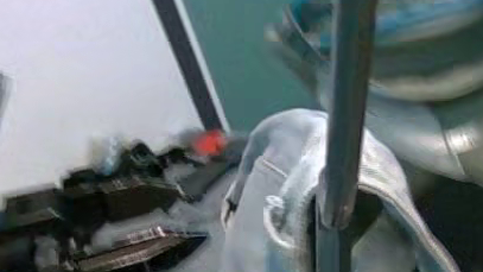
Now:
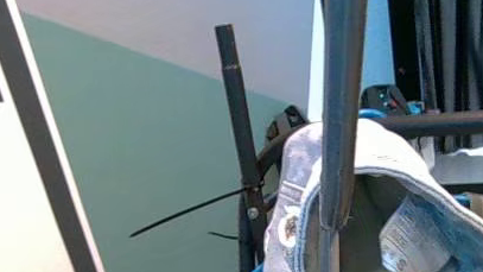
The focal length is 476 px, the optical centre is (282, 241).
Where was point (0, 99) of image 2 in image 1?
out of view
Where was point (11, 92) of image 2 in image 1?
out of view
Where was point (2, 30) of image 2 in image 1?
out of view
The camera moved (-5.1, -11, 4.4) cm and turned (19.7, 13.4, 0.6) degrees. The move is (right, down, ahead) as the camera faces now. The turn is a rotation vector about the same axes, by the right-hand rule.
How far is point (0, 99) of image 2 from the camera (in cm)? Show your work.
In image 1: out of view, so can't triangulate
Depth ≈ 117.5 cm
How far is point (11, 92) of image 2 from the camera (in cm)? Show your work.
In image 1: out of view, so can't triangulate
Depth ≈ 119.9 cm
